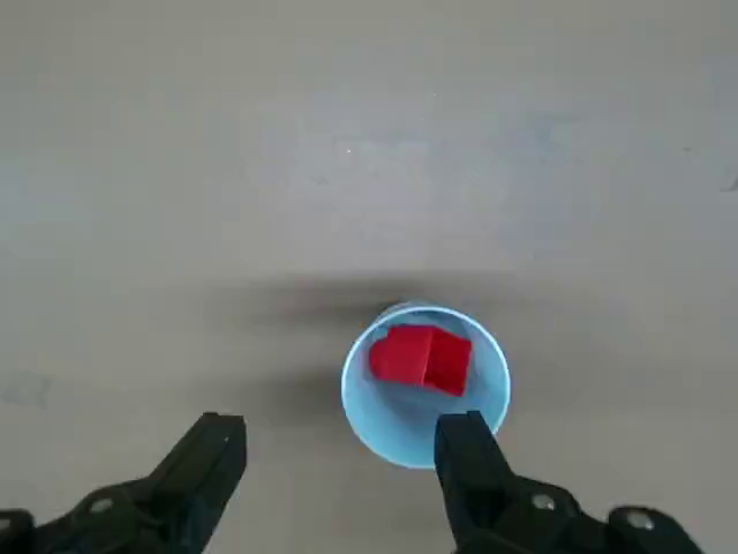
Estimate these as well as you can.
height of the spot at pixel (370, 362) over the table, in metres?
Its height is 0.021 metres.

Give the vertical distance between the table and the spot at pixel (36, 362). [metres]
It's 0.000 metres up.

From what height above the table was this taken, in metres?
It's 0.277 metres up.

